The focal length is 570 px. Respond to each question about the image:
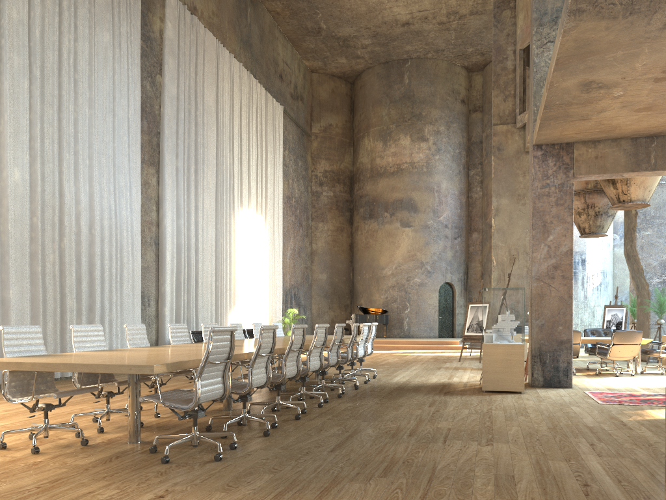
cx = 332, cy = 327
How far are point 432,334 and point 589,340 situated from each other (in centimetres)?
1180

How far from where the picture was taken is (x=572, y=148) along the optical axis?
29.3ft

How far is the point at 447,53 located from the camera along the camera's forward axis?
22.5 m

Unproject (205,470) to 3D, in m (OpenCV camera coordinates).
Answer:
(-0.91, 1.02, 4.08)

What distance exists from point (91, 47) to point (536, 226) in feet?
28.3

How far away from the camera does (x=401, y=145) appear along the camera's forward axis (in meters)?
23.1

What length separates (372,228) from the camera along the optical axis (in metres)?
23.8

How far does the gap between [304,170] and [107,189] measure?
13164mm

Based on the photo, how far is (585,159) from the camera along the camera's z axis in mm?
8887

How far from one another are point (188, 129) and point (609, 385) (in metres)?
11.0

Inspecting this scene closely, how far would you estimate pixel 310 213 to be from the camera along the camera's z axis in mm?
24198

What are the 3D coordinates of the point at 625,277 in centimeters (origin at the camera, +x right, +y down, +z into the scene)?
(1163, -198, 2275)

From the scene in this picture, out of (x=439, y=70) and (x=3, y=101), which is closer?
(x=3, y=101)

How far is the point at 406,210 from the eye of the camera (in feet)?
75.6

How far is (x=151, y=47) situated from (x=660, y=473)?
1308 centimetres

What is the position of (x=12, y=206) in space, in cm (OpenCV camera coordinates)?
(-496, -186, 884)

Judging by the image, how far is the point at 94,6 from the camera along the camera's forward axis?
10.7m

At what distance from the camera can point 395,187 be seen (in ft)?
76.0

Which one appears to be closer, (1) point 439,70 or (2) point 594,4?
(2) point 594,4

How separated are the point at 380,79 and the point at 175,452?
72.5 feet

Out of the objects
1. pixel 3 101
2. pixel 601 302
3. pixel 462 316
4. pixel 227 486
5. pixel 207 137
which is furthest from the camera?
pixel 462 316

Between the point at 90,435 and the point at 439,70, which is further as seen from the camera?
the point at 439,70

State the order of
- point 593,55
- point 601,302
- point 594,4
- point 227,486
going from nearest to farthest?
point 227,486, point 594,4, point 593,55, point 601,302
